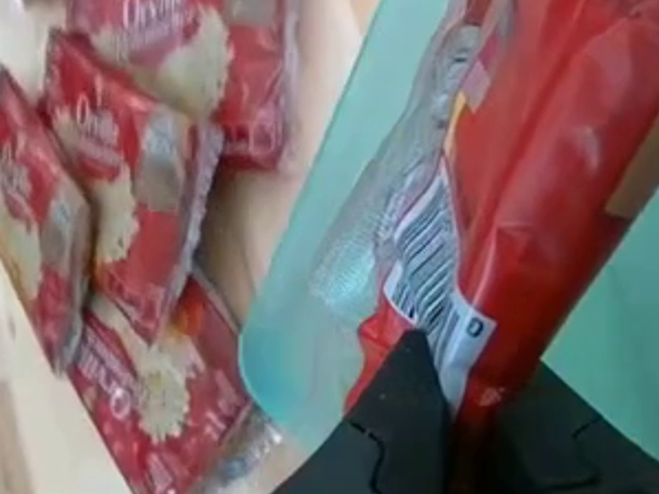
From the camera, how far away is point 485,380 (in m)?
0.082

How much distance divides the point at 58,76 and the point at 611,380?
1.071ft

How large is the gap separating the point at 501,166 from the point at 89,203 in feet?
1.085

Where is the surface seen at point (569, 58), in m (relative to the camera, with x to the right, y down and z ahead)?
(0.025, -0.020, 0.073)

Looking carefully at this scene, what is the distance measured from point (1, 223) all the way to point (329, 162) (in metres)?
0.295

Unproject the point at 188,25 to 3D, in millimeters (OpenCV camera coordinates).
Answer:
(-64, -102, 334)

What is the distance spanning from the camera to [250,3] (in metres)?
0.309

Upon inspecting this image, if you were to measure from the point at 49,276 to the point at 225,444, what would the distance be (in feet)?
0.512

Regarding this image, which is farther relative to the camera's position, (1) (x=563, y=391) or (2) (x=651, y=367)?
(2) (x=651, y=367)

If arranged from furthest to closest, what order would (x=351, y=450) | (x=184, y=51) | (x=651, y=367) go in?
(x=184, y=51) → (x=651, y=367) → (x=351, y=450)

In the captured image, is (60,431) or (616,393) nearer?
(616,393)

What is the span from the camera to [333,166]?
8.73 inches

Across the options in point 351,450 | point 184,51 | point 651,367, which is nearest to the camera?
point 351,450

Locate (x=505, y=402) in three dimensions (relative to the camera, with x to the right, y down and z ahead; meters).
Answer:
(0.020, 0.017, 0.079)

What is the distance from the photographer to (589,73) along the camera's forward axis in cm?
6.9

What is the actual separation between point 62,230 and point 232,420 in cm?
15.5

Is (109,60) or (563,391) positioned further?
(109,60)

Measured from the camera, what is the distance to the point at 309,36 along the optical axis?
0.289 m

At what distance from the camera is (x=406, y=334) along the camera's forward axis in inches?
4.25

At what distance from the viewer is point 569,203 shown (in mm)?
72

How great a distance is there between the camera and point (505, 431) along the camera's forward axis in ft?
0.238

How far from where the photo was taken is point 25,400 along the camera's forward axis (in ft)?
1.456
